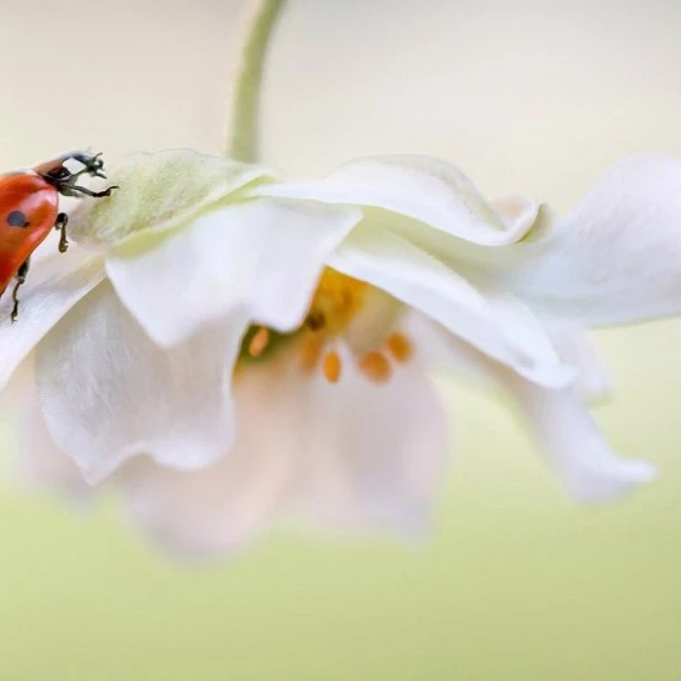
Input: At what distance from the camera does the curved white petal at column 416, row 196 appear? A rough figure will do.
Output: 0.07 metres.
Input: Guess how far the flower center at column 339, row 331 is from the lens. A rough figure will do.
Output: 0.08 metres.
